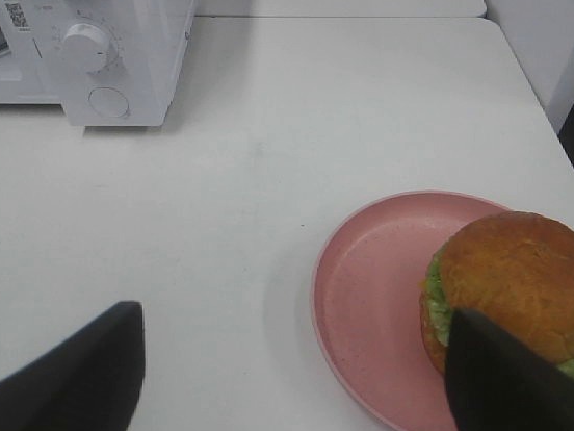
Prompt: How much depth separates the burger at 519,282 from the pink plate at 369,307 (centimeters)? Reply in plain English.
Response: The gap is 9.4 cm.

Prompt: Pixel 372,287: more than 79 cm from the lens or not? True or false?
Response: False

Prompt: Estimate the camera's range to pixel 340,93. (Unit: centimeters) Reply in plain English.
Response: It's 57.1 cm away.

